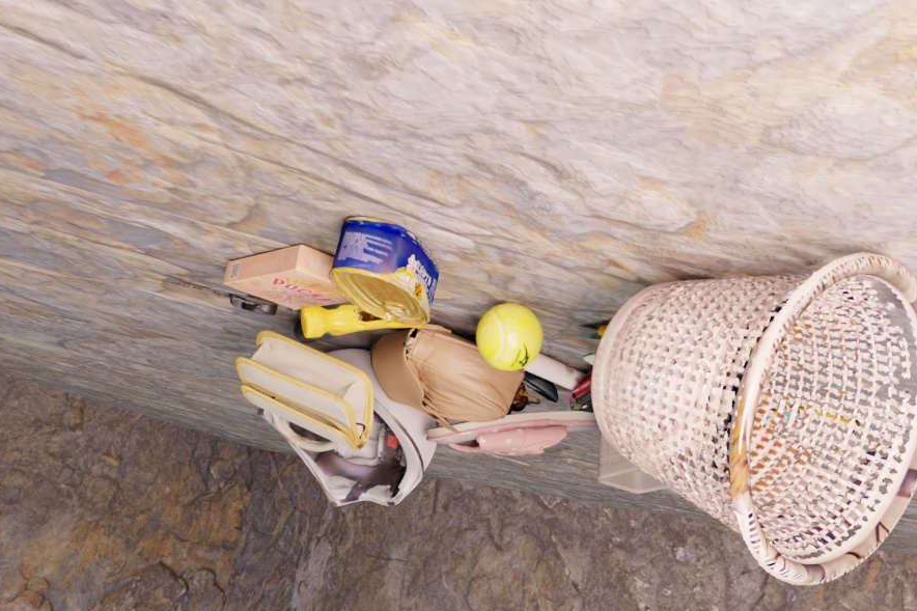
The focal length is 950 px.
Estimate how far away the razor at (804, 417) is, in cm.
112.4
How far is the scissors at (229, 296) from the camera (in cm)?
105.0
